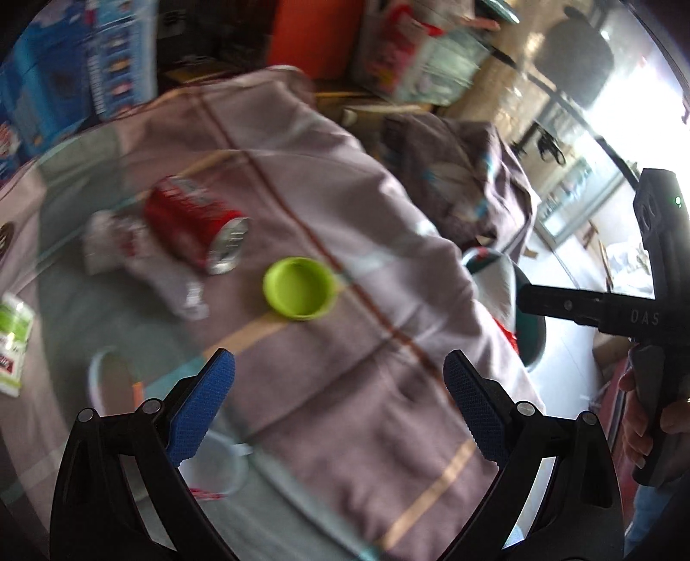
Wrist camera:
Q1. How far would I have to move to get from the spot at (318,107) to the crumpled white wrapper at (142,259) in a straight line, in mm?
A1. They're about 463 mm apart.

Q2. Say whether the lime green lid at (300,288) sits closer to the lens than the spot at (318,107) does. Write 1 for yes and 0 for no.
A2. 1

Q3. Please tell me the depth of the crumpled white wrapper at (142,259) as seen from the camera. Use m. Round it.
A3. 0.17 m from the camera.

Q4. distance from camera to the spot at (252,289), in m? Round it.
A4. I'd say 0.21 m.

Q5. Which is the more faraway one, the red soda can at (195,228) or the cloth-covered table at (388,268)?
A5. The cloth-covered table, I'd say.

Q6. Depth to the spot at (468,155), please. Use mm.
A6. Somewhere near 441 mm.

